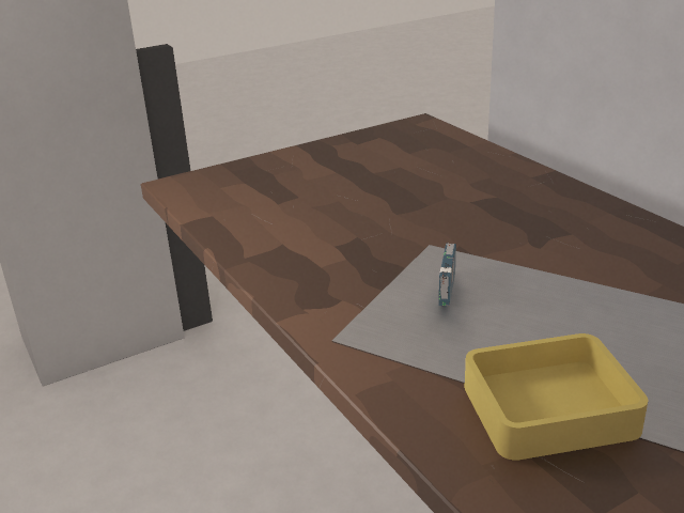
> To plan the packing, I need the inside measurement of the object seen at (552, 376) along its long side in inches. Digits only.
5
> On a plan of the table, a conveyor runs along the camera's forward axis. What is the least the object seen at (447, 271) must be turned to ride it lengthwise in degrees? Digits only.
13
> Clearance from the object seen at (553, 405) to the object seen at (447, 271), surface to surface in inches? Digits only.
5
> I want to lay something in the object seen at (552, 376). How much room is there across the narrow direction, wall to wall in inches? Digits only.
4
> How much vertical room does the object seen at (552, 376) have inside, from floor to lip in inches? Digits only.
1
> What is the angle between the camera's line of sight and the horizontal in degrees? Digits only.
29
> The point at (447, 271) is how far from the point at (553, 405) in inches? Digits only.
8
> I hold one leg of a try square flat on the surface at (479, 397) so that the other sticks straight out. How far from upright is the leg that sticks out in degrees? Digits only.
89
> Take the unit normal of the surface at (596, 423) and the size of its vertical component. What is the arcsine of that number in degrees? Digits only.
0
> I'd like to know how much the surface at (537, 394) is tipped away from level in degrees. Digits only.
0
